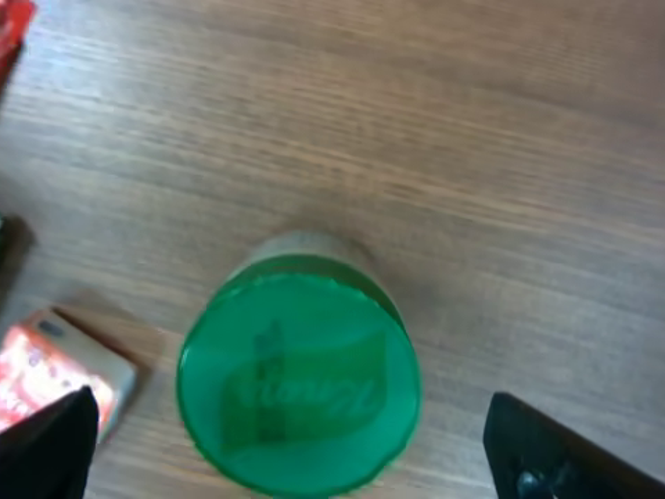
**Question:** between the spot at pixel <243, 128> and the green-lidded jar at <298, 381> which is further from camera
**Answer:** spot at pixel <243, 128>

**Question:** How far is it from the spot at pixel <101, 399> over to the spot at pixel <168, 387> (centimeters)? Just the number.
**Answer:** 3.4

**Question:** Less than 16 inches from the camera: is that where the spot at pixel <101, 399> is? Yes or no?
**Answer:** yes

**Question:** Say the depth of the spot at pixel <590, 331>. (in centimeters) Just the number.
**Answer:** 20.5

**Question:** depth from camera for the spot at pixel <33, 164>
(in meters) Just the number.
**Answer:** 0.188

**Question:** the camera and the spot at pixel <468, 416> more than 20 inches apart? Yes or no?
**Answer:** no

